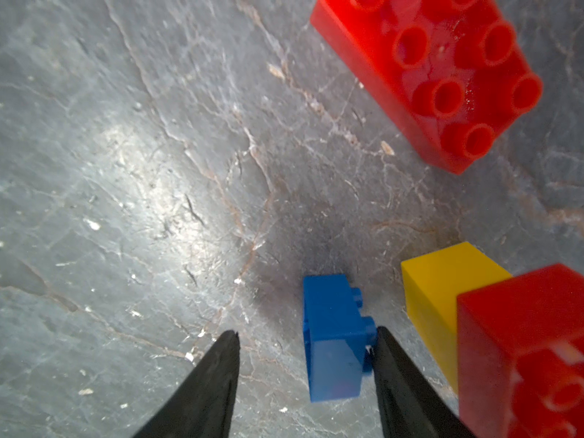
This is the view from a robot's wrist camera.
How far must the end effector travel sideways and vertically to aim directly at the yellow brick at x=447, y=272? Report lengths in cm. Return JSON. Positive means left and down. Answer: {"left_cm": -5.7, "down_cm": -2.3}
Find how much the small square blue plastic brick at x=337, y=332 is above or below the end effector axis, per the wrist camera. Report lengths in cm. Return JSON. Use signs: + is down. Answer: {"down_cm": -1.6}
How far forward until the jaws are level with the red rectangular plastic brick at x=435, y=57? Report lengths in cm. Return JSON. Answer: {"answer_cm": 1.4}
